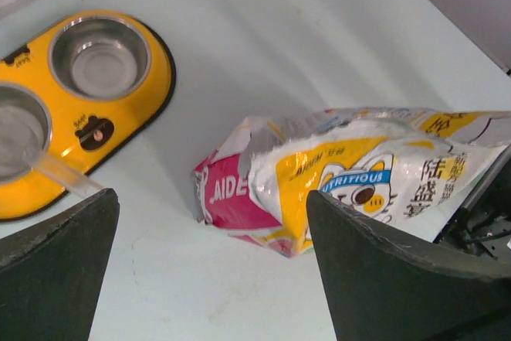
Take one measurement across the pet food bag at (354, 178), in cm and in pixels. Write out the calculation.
True size ~ 31.6 cm
Edges: (198, 194), (487, 166)
Size in pixels = sqrt((487 - 198)**2 + (194 - 166)**2) = 290 px
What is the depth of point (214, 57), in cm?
55.0
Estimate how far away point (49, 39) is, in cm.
46.3
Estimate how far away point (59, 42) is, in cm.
47.0
